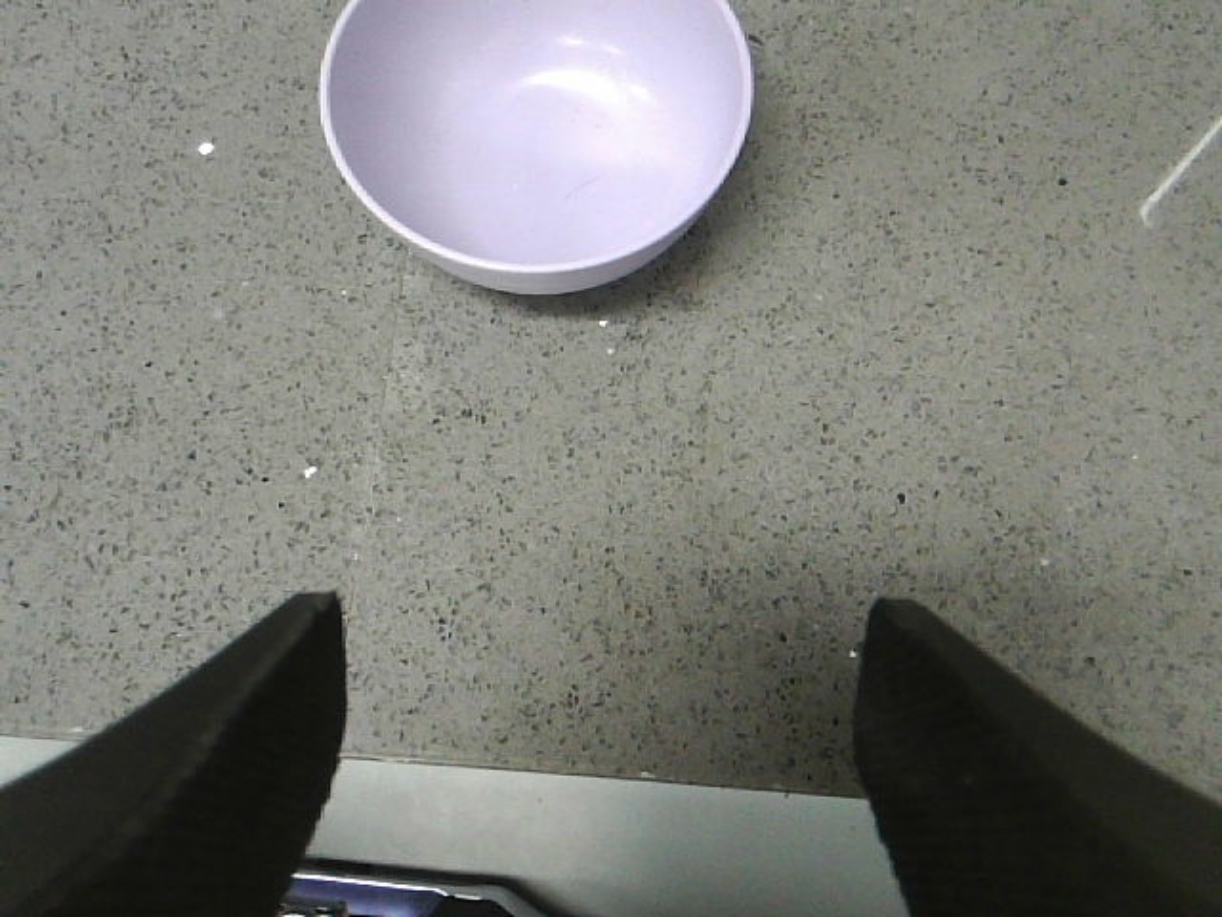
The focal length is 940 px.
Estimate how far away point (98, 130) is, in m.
0.356
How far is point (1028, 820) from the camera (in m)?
0.079
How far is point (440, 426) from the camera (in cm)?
31.6
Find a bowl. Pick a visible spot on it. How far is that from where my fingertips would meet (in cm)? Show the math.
Where the fingertips would meet: pixel (608, 664), depth ≈ 12.0 cm
Bowl: pixel (541, 142), depth ≈ 34.3 cm
Ahead = object depth - fingertip depth = 34.3 - 12.0 = 22.3 cm
Right of the fingertips ≈ -2.4 cm
Down from the fingertips ≈ -13.4 cm
Distance = sqrt(ahead^2 + right^2 + down^2) = sqrt(22.3^2 + (-2.4)^2 + (-13.4)^2) = 26.1 cm
